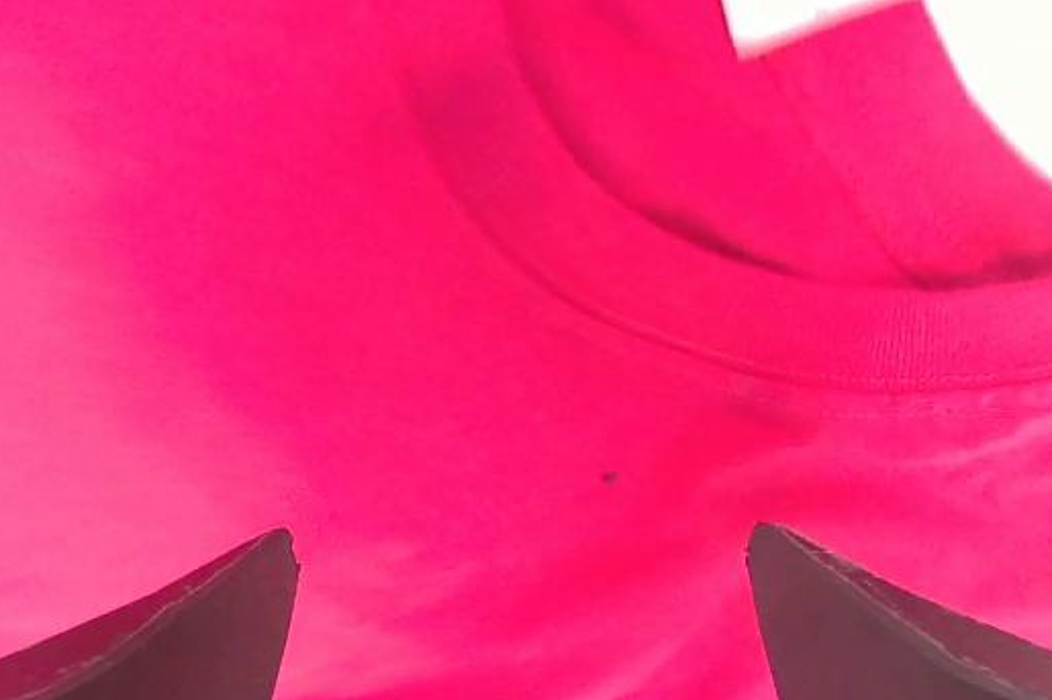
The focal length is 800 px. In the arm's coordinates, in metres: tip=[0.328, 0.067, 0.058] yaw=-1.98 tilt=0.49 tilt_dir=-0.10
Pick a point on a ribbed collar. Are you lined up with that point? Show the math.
Ribbed collar: at (771, 327)
Going straight down, the gripper lands at: (551, 449)
Error right in the picture ≈ 0.046 m
Error up in the picture ≈ 0.031 m
Picture right, in the arm's axes = (cos(yaw), sin(yaw)) = (cos(-1.98), sin(-1.98)) = (-0.398, -0.917)
Picture up, in the arm's axes = (-sin(yaw), cos(yaw)) = (0.917, -0.398)
Move = error right × picture right + error up × picture up = 0.046 × (-0.398, -0.917) + 0.031 × (0.917, -0.398) = (0.010, -0.055) m
Target = tip + move = (0.328, 0.067) + (0.010, -0.055) = (0.338, 0.012) m
Length of the move = √(0.010² + (-0.055)²) = 0.056 m
Lined up (within 0.02 m)? 0.056 ≥ 0.02, so no
